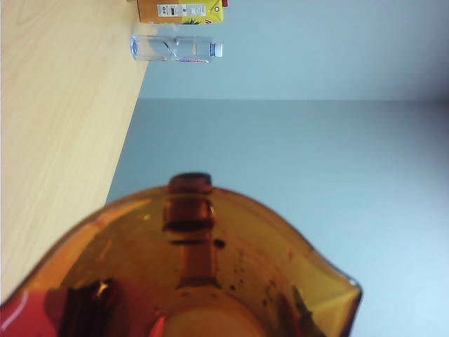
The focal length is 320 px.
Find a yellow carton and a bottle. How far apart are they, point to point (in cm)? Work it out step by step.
Yellow carton: pixel (180, 11), depth ~ 84.9 cm
Bottle: pixel (176, 47), depth ~ 81.6 cm
Difference in the image plane ~ 10.7 cm
Depth difference = 84.9 - 81.6 = 3.3 cm
Total distance = sqrt(difference in the image plane**2 + depth difference**2) = sqrt(10.7**2 + 3.3**2) = 11.2 cm
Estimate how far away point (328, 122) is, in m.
2.407
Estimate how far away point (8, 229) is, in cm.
39.5
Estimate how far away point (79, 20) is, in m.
0.558
